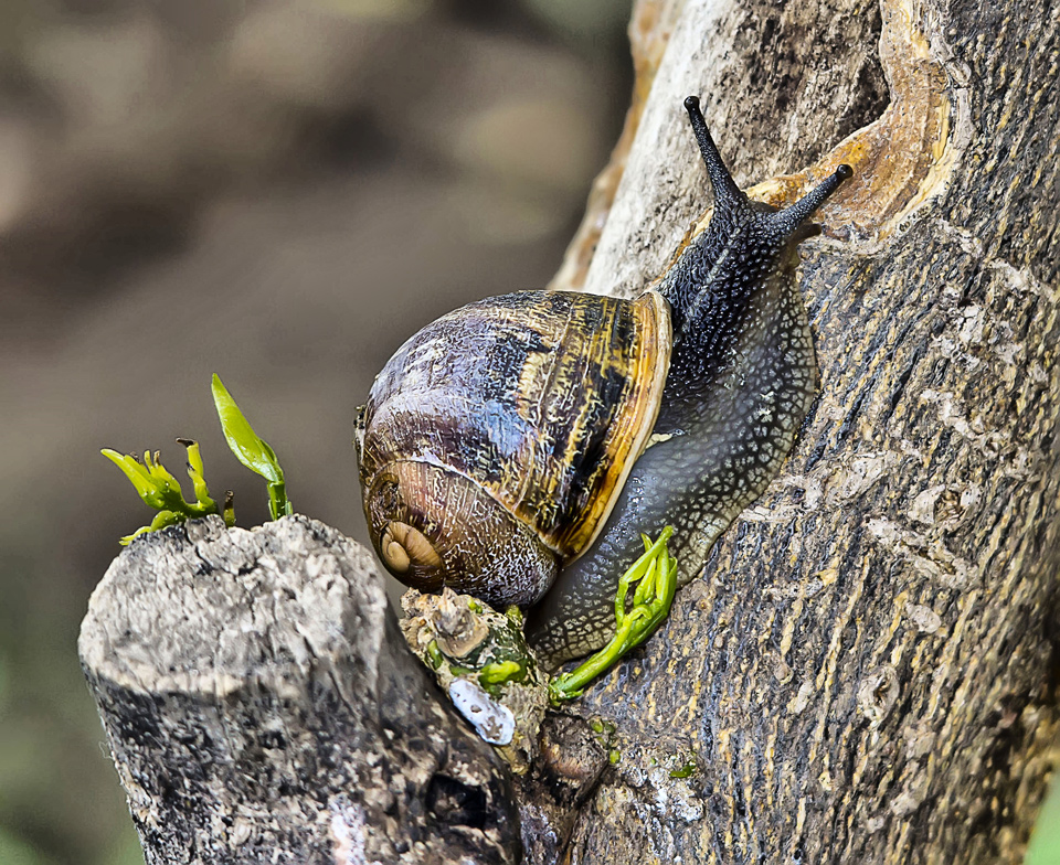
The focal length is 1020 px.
[INFO] object length the cut wood end located at [232, 608]: 2.0 cm.
[INFO] object length the brown striped shell located at [509, 437]: 3.3 cm.
